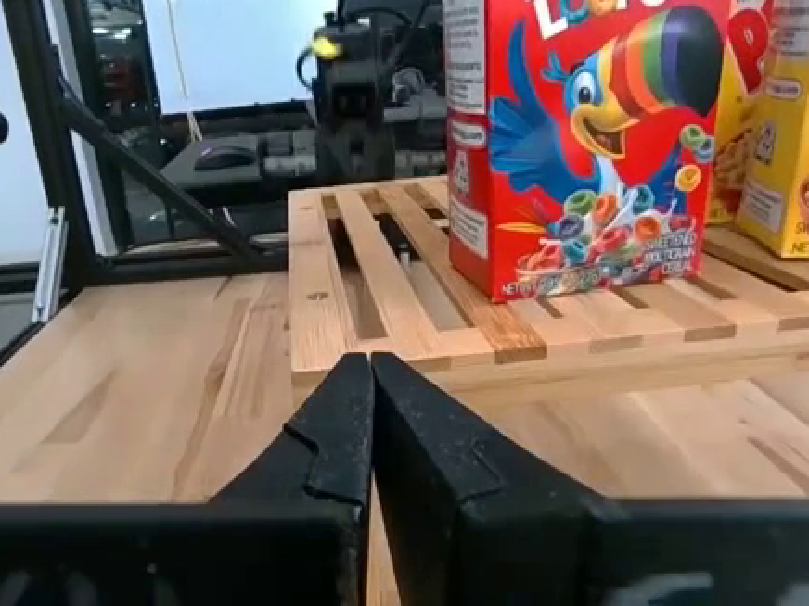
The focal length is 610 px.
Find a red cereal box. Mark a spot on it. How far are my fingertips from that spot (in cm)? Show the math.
Where the fingertips would meet: pixel (377, 376), depth ≈ 10.9 cm
Red cereal box: pixel (585, 15), depth ≈ 17.1 cm
Forward = object depth − fingertip depth = 17.1 − 10.9 = 6.2 cm
Right of the fingertips ≈ 6.5 cm
Down from the fingertips ≈ -9.2 cm
Straight-line distance = √(forward² + right² + down²) = √(6.2² + 6.5² + (-9.2)²) = 12.9 cm
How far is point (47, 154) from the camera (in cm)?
73.9
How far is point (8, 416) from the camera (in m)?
0.495
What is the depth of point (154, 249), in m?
0.904
